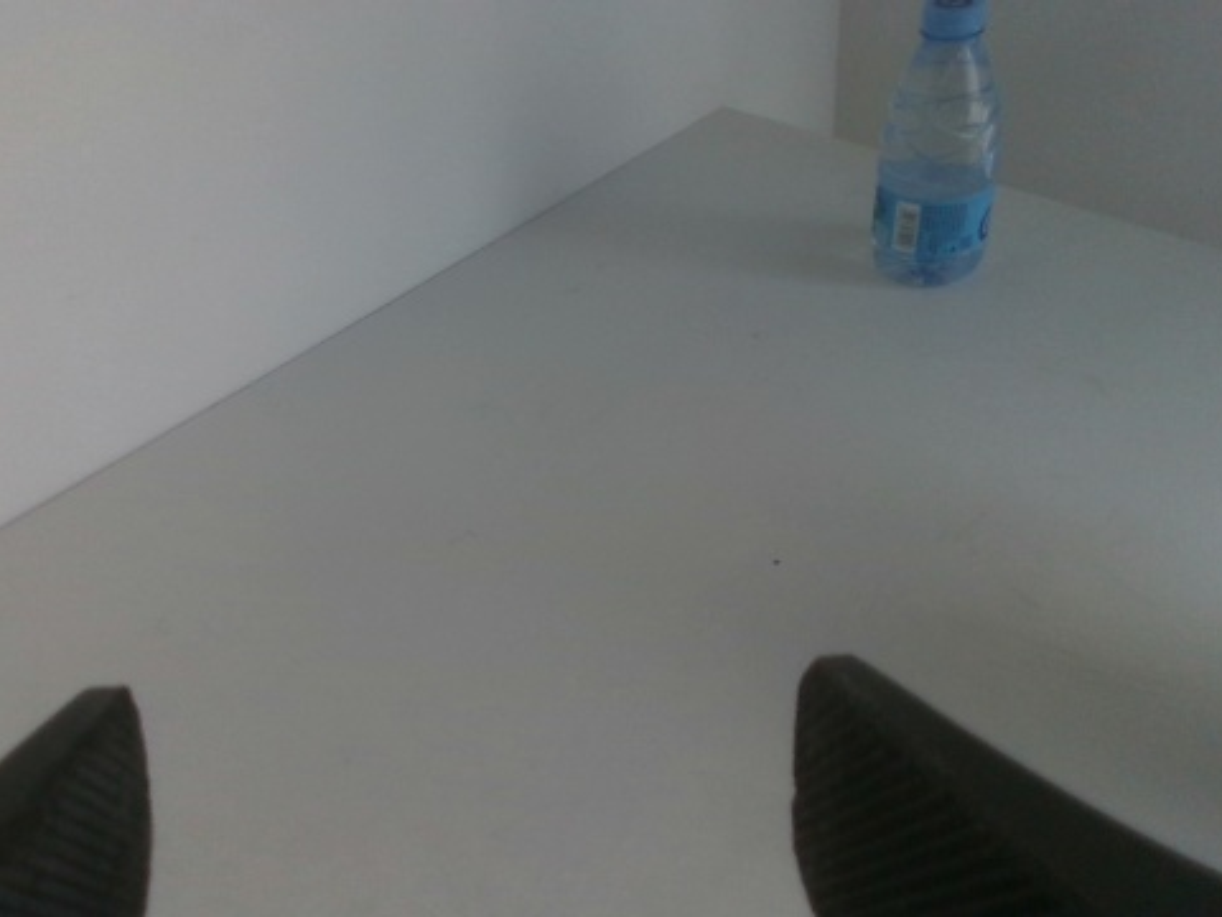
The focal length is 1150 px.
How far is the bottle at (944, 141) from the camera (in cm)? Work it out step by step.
Physical size ≈ 6.0 cm
Edges: (882, 135), (995, 147)
Size in the image = √((995 - 882)² + (147 - 135)²) = 114 px
Depth = focal length × physical size / size in the image = 1150 × 6.0 / 114 = 60.5 cm
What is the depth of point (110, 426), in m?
0.68
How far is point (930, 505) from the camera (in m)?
0.56
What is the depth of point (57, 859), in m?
0.09
